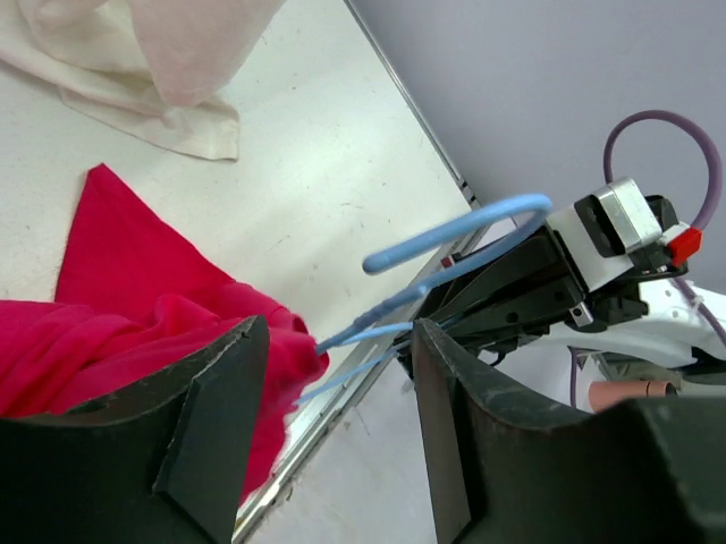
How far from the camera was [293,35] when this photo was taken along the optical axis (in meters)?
0.590

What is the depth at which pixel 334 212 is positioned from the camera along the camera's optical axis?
0.568 m

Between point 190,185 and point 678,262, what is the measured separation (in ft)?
1.379

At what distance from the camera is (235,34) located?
0.337m

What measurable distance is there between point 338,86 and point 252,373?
0.575m

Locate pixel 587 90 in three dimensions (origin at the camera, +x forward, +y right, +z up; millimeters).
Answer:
(630, 333, 267)

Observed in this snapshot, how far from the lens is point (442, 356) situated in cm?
10.5

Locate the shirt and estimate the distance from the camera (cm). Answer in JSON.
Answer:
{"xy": [125, 295], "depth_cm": 39.3}

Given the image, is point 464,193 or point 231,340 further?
point 464,193

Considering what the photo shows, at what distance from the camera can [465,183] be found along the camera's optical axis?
0.801 m

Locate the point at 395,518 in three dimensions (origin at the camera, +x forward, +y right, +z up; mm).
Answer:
(526, 49, -288)

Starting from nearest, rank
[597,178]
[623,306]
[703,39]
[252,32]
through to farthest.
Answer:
1. [623,306]
2. [252,32]
3. [703,39]
4. [597,178]

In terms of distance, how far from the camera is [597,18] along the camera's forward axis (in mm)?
576

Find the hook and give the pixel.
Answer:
[454,232]

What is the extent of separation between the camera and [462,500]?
8.0cm

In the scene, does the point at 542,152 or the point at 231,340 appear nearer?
the point at 231,340

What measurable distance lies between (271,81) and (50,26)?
244mm

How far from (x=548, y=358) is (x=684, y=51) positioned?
1.662 ft

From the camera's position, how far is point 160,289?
1.354 ft
